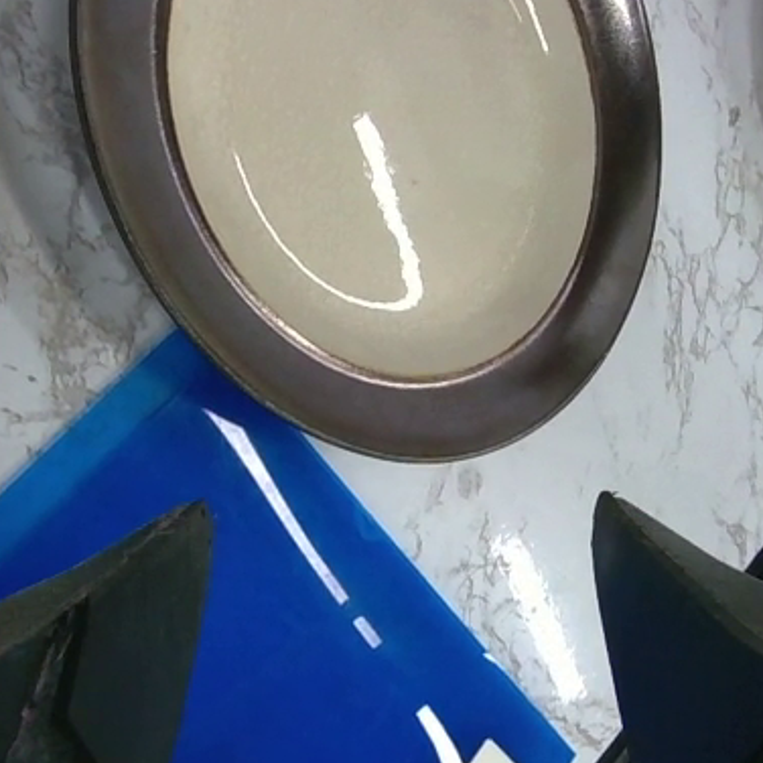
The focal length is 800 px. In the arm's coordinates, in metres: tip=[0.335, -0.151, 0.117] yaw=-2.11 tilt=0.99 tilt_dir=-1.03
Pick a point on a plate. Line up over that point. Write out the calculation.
Plate: at (380, 177)
Where the gripper would land: (190, 466)
Error right in the picture ≈ 0.068 m
Error up in the picture ≈ 0.095 m
Picture right, in the arm's axes = (cos(yaw), sin(yaw)) = (cos(-2.11), sin(-2.11)) = (-0.513, -0.858)
Picture up, in the arm's axes = (-sin(yaw), cos(yaw)) = (0.858, -0.513)
Move = error right × picture right + error up × picture up = 0.068 × (-0.513, -0.858) + 0.095 × (0.858, -0.513) = (0.047, -0.107) m
New position = tip + move = (0.335, -0.151) + (0.047, -0.107) = (0.382, -0.258) m
Length of the move = √(0.047² + (-0.107)²) = 0.117 m
Lined up already (within 0.02 m)? 0.117 ≥ 0.02, so no
